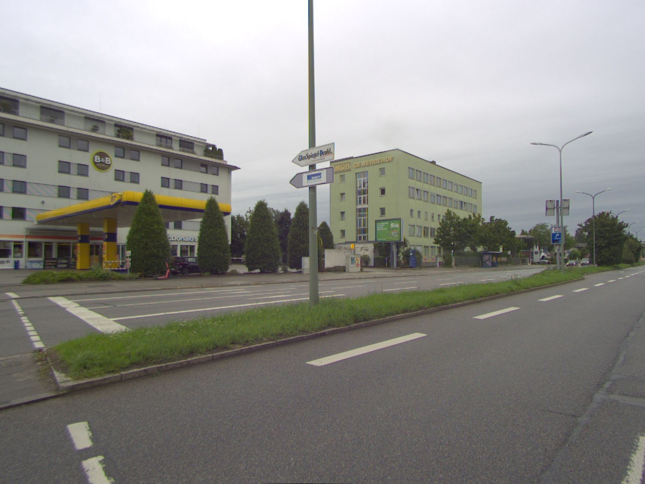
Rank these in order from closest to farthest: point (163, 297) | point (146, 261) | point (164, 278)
point (163, 297) < point (164, 278) < point (146, 261)

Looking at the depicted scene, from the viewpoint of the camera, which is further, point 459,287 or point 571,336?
point 459,287

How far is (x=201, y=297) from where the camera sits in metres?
13.5

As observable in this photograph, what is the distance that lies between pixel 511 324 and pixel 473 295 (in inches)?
183

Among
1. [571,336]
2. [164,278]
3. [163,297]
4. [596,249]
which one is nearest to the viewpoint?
[571,336]

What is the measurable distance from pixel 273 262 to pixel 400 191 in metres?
41.2

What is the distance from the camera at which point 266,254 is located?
31.9m

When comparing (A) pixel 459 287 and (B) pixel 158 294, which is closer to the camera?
(A) pixel 459 287

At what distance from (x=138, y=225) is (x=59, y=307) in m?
14.6

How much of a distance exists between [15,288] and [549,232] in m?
38.4

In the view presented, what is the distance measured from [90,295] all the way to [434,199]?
7175 cm

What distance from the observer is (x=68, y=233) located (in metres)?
44.1

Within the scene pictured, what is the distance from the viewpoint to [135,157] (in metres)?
50.2

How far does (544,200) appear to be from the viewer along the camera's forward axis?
36156 mm

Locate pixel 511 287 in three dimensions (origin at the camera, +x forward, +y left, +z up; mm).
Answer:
(16510, -7697, -1775)

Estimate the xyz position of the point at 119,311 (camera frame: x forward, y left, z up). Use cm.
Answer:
(978, 510, -168)

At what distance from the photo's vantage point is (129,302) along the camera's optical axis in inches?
466

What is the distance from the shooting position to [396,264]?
49.0 metres

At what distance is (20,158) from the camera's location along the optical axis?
4112cm

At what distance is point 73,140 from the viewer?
44666 mm

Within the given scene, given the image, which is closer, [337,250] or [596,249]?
[337,250]

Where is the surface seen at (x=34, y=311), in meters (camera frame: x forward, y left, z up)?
(9.80, 7.33, -1.70)

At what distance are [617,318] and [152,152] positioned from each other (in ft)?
175
